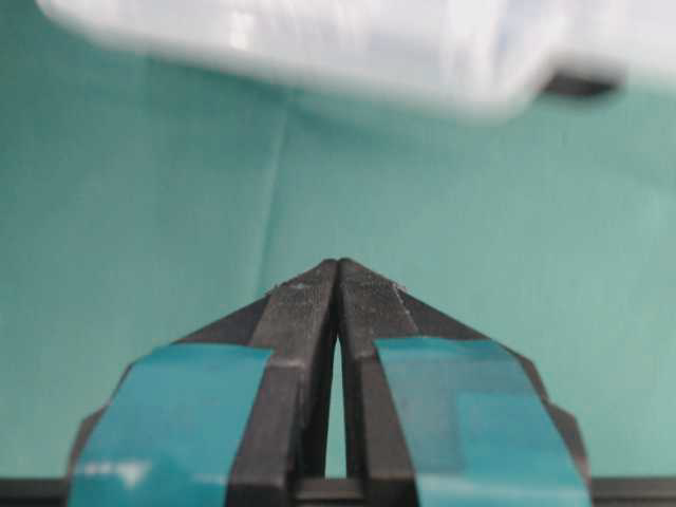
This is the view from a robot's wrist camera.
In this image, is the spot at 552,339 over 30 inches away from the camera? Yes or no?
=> no
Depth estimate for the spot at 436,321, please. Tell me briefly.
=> The camera is 4.1 inches from the spot at 436,321.
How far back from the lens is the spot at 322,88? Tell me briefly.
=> Estimated at 11.0 inches.
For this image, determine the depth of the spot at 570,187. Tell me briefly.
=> Roughly 11.0 inches.
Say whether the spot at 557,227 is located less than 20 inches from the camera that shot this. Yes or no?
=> yes
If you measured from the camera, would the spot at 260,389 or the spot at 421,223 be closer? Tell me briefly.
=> The spot at 260,389 is closer to the camera.
